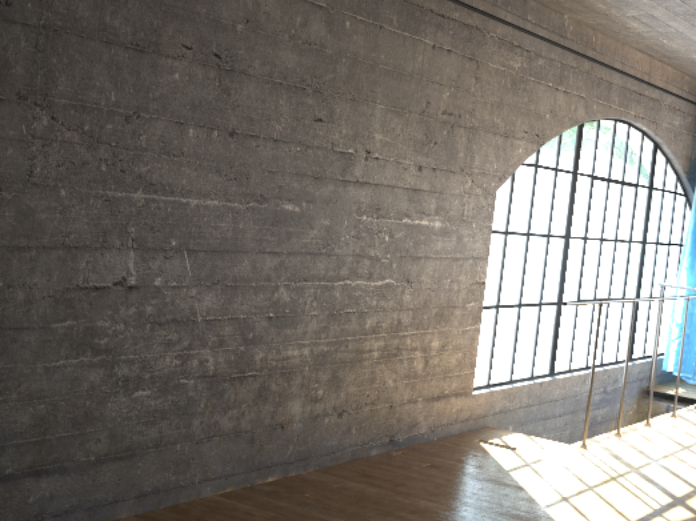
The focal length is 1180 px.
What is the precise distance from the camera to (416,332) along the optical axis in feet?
20.0

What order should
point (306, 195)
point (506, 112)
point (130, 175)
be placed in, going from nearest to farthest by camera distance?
point (130, 175), point (306, 195), point (506, 112)

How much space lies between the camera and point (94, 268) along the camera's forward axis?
4.14 metres

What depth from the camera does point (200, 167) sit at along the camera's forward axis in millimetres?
4525

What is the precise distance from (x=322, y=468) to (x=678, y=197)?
77.3 feet

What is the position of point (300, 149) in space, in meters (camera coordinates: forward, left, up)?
(5.04, 0.20, 0.48)

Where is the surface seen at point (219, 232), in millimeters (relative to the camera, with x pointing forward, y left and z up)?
(4670, 505, 113)

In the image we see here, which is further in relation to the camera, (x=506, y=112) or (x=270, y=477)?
(x=506, y=112)

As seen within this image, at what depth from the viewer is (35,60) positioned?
3.79 m

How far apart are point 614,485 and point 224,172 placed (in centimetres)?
258

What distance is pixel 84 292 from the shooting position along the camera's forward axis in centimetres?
412

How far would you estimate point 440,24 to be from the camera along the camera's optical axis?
232 inches

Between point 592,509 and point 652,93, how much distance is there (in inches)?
167

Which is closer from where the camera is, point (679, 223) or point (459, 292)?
point (459, 292)

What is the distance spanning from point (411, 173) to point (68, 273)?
7.37ft

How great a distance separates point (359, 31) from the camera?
5.29 metres

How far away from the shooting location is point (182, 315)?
4.55m

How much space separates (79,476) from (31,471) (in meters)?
0.23

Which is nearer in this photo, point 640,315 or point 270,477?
point 270,477

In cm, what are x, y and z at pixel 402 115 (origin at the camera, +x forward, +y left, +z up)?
(569, -26, 71)

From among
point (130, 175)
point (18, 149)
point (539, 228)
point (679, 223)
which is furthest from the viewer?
point (539, 228)

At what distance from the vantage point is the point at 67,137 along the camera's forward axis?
13.0 ft

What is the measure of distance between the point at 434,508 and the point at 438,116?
2.03 m
